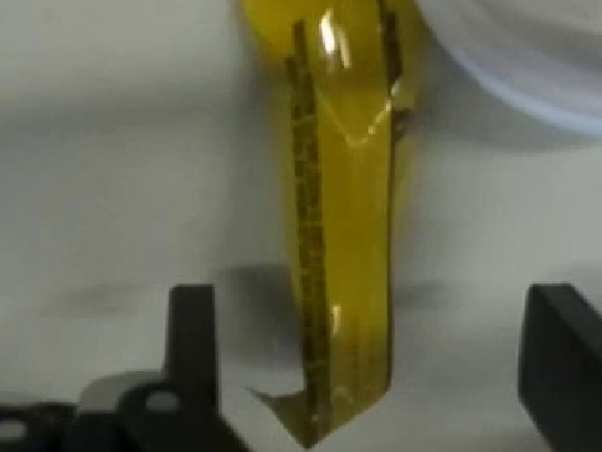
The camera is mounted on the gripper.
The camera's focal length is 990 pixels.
What's the as-the-crow-flies distance from the spot at pixel (530,425) to the yellow packet seen at (341,167)? A rough figure will do. Approximately 4 inches.
distance from camera to the spot at pixel (422,163)? A rough figure will do. Approximately 7 inches.
What's the camera's distance to the yellow packet seen at (341,167)? A rough figure will do. Approximately 6 inches.
i need the depth for the spot at pixel (171,171)
A rough figure will do. Approximately 7 inches.
Need the camera-distance difference: the spot at pixel (530,425) minus the spot at pixel (100,8). A rough figure will do. Approximately 3 inches.
Would you say the spot at pixel (564,375) lies more than 4.7 inches from where the camera is? (yes/no) Yes.
